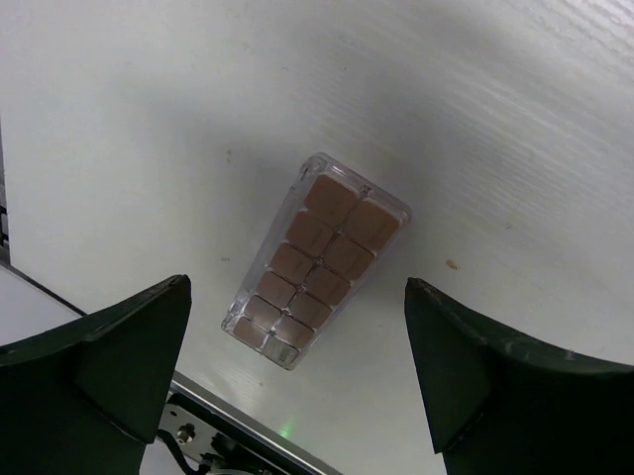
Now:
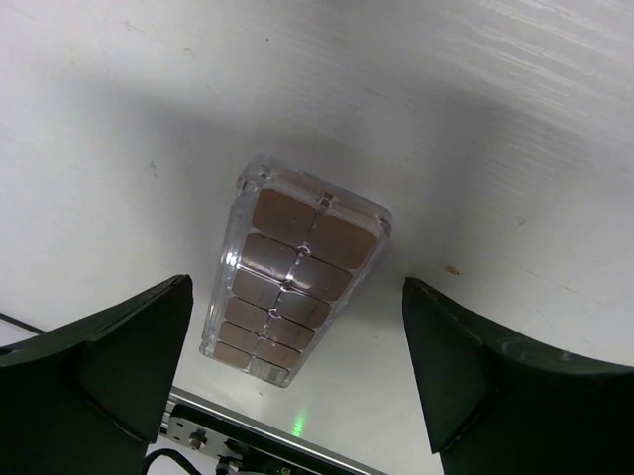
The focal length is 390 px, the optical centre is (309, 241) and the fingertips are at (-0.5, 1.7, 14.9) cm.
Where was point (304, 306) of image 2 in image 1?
[328, 283]
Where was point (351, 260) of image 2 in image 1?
[376, 242]
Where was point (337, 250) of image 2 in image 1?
[366, 233]
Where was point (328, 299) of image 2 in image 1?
[350, 278]
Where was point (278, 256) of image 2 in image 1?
[318, 235]
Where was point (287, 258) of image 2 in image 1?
[325, 237]
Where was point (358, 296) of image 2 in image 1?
[373, 281]
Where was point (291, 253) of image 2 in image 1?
[329, 233]
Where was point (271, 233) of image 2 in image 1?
[317, 213]
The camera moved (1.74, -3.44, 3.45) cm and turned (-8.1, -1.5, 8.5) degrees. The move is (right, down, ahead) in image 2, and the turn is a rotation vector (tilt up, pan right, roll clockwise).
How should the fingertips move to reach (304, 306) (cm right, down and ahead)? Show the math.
Same point in image 1: (328, 283)
Lens distortion: small
With the camera's turn undone = (328, 283) rotated by (8.1, 1.5, -8.5) degrees = (340, 224)
Shift in y = 224 - 306 = -82 px
Pixels from centre = 224 - 241 = -17 px
Depth = (focal length × move down - pixels from centre × move ahead) / shift = (390 × (-3.44) - (-17) × 3.45) / (-82) = (-1341.6 - (-58.65)) / (-82) = -1282.95 / (-82) = 15.6 cm
Right of the camera = (x - centre x) × depth / focal length = (304 - 309) × 15.6 / 390 = -0.2 cm
Down from the camera = (y - centre y) × depth / focal length = (306 - 241) × 15.6 / 390 = 2.6 cm
From the fingertips = (right, down, depth) - fingertips = (-0.2, 2.6, 15.6) - (-0.5, 1.7, 14.9) = (0.3, 0.9, 0.7) cm
Between the fingers? maybe
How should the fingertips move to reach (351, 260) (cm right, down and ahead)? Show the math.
Same point in image 1: (376, 242)
Lens distortion: small
With the camera's turn undone = (376, 242) rotated by (8.1, 1.5, -8.5) degrees = (383, 176)
Shift in y = 176 - 260 = -84 px
Pixels from centre = 176 - 241 = -65 px
Depth = (focal length × move down - pixels from centre × move ahead) / shift = (390 × (-3.44) - (-65) × 3.45) / (-84) = (-1341.6 - (-224.25)) / (-84) = -1117.35 / (-84) = 13.3 cm
Right of the camera = (x - centre x) × depth / focal length = (351 - 309) × 13.3 / 390 = 1.4 cm
Down from the camera = (y - centre y) × depth / focal length = (260 - 241) × 13.3 / 390 = 0.6 cm
From the fingertips = (right, down, depth) - fingertips = (1.4, 0.6, 13.3) - (-0.5, 1.7, 14.9) = (1.9, -1.1, -1.6) cm
Between the fingers? no
